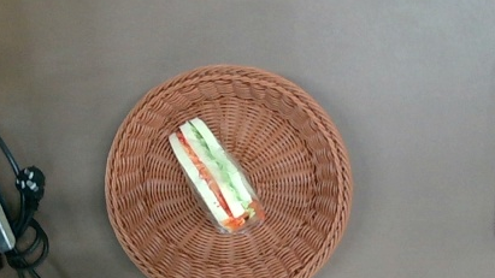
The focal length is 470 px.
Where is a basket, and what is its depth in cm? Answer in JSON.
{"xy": [305, 232], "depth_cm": 59.0}
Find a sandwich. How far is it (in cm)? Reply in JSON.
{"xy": [217, 176], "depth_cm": 51.4}
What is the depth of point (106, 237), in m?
0.626
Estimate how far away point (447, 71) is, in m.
0.564
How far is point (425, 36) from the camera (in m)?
0.557
